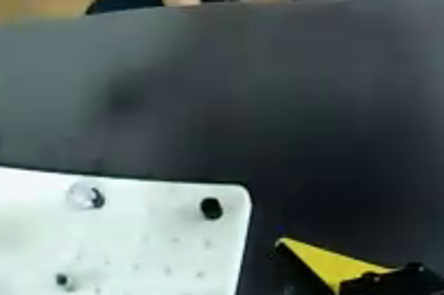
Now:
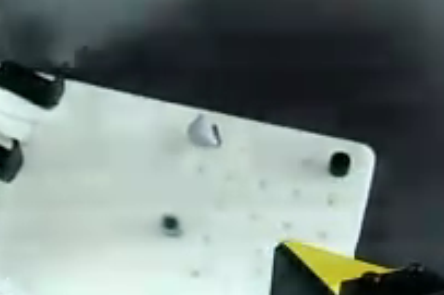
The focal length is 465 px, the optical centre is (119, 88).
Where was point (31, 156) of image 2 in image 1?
out of view
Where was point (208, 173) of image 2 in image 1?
[96, 233]
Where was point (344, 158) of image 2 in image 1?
[215, 202]
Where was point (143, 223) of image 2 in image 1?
[44, 282]
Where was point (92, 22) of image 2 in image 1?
[2, 110]
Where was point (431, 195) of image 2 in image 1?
[310, 223]
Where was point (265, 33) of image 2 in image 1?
[147, 98]
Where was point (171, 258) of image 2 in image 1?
out of view
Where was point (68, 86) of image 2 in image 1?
out of view
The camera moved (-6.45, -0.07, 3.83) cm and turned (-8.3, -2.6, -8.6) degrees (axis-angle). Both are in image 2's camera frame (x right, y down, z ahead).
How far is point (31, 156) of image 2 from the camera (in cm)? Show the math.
In image 1: out of view, so can't triangulate
Estimated depth ≈ 31.0 cm
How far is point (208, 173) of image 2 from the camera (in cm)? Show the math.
In image 1: (96, 233)
Lens distortion: too large to triangulate
Estimated depth ≈ 26.4 cm
